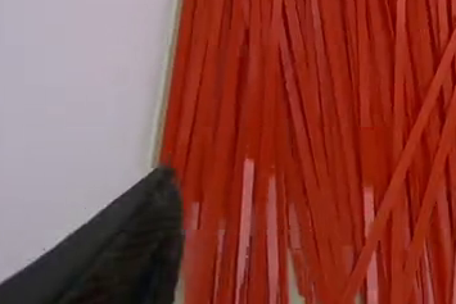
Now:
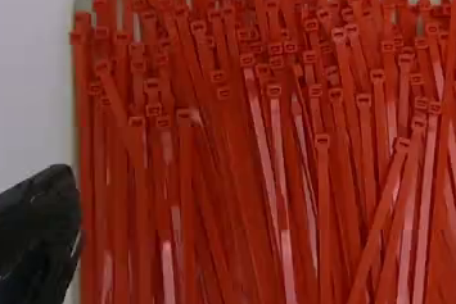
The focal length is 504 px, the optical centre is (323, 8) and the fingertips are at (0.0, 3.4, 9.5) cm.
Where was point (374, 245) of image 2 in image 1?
[446, 66]
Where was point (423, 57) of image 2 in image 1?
out of view
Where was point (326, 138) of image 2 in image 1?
out of view
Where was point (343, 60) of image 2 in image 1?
out of view
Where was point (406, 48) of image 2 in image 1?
out of view
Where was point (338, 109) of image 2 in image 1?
out of view
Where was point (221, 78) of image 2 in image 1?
out of view
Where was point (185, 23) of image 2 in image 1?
out of view
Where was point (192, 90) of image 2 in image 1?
out of view
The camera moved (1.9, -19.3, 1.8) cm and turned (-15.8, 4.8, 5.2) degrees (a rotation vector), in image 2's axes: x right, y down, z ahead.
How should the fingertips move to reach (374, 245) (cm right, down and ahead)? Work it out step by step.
In image 1: (446, 66)
Lens distortion: small
With the camera's turn undone = (446, 66) rotated by (15.8, -4.8, -5.2) degrees = (401, -83)
Shift in y = -83 - 245 = -328 px
Pixels from centre = -83 - 8 = -91 px
Depth = (focal length * move down - pixels from centre * move ahead) / shift = (504 * (-19.3) - (-91) * 1.8) / (-328) = (-9727.2 - (-163.8)) / (-328) = -9563.4 / (-328) = 29.2 cm
Right of the camera ≈ 3.0 cm
Down from the camera ≈ 13.9 cm
Offset = (right, down, depth) - fingertips = (3.0, 13.9, 29.2) - (0.0, 3.4, 9.5) = (3.0, 10.5, 19.7) cm
Is that point where the fingertips would close? no
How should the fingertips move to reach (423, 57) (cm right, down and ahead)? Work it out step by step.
In image 1: out of view, so can't triangulate
Depth by eye ≈ 33.2 cm
Right of the camera = (x - centre x) * depth / focal length = (423 - 323) * 33.2 / 504 = 6.6 cm
Down from the camera = (y - centre y) * depth / focal length = (57 - 8) * 33.2 / 504 = 3.2 cm
Offset = (right, down, depth) - fingertips = (6.6, 3.2, 33.2) - (0.0, 3.4, 9.5) = (6.6, -0.2, 23.7) cm
Is that point where the fingertips would close? no
